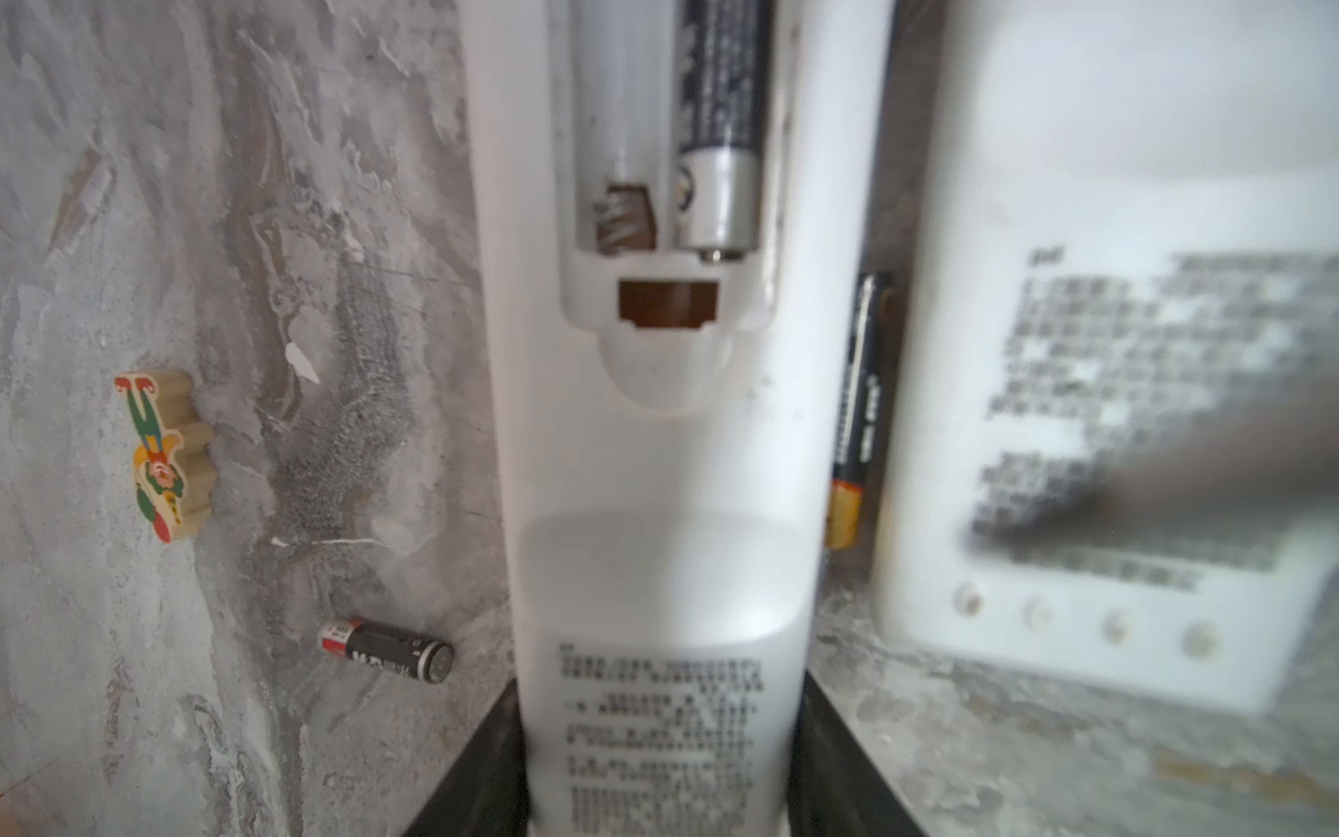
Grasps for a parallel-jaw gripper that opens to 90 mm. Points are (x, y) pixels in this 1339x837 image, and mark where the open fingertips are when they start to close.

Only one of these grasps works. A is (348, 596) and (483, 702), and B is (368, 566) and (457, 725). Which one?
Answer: B

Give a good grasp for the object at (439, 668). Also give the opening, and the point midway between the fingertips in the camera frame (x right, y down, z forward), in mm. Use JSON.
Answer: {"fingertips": [[388, 591], [398, 680]], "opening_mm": 30, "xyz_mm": [-78, 57, 140]}

